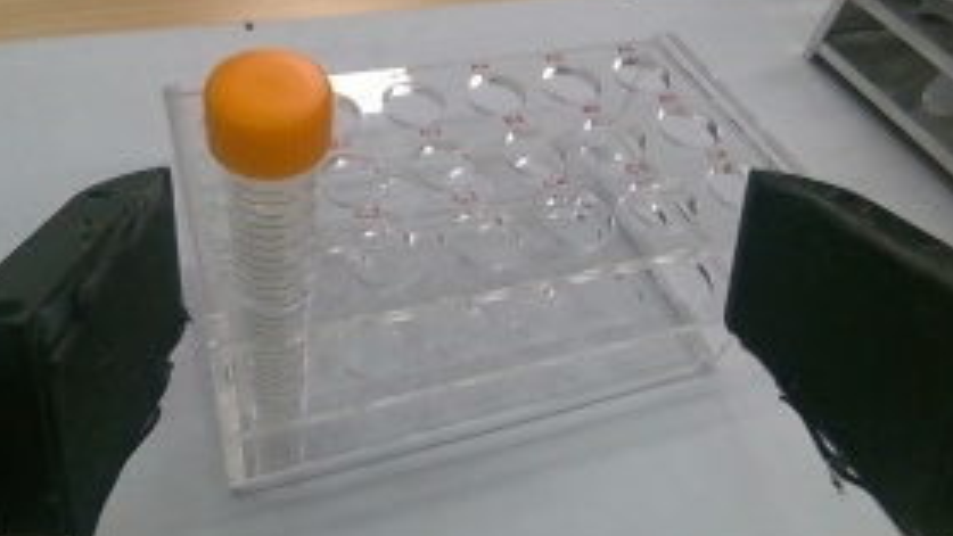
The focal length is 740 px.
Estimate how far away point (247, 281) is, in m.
0.145
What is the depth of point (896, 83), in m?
0.324
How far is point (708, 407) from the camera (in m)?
0.224
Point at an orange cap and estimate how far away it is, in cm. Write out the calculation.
Pixel: (264, 90)
Opposite edges: (268, 49), (268, 179)
Span in pixels = 179 − 49 = 130 px
Actual span ≈ 2.2 cm
Distance from the camera = focal length × actual span / span in pixels = 740 × 2.2 / 130 = 12.5 cm
